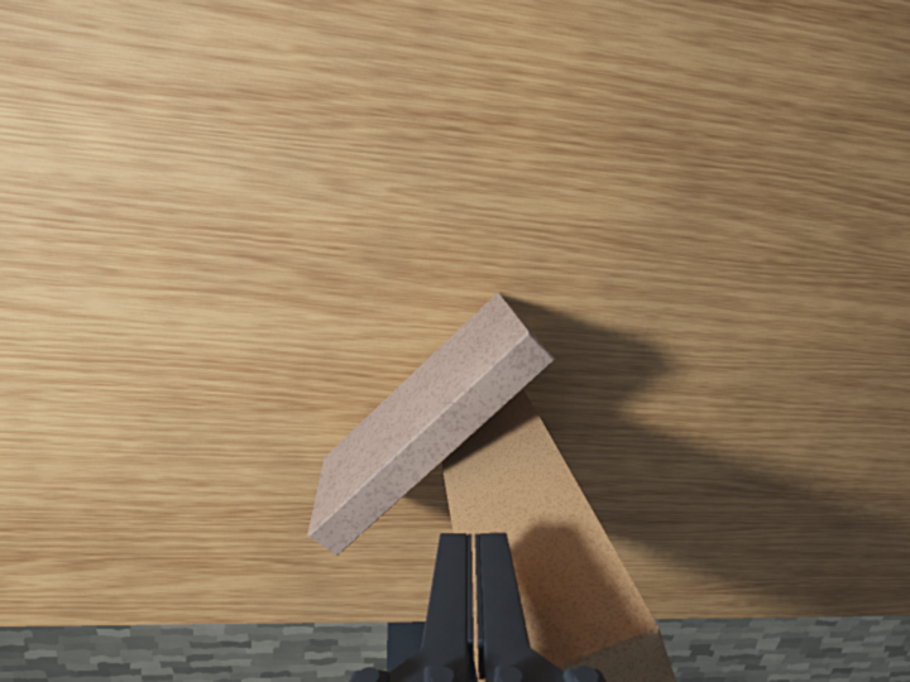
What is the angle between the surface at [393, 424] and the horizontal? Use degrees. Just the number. 90
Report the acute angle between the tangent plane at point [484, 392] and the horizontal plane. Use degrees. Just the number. 0
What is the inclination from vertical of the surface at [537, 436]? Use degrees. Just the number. 0
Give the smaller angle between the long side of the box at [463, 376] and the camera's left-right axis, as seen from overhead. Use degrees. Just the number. 44
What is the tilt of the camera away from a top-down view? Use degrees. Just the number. 21
